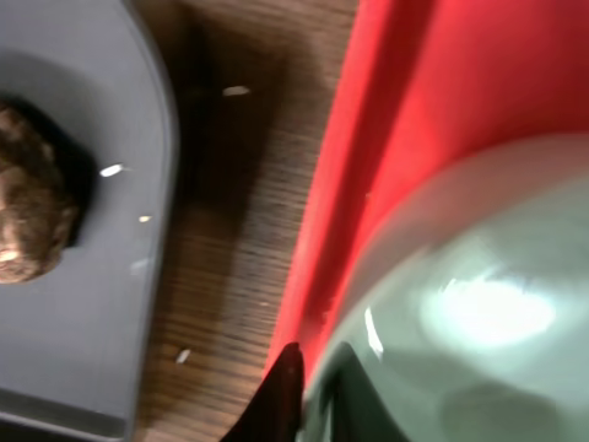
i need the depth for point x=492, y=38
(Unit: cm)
about 8.0 cm
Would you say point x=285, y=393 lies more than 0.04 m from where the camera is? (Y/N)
Y
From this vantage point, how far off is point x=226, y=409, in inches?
about 5.9 in
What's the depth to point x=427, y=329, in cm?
about 10.9 cm
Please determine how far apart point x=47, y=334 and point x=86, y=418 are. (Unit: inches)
about 1.7 in
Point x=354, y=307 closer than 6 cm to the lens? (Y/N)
N
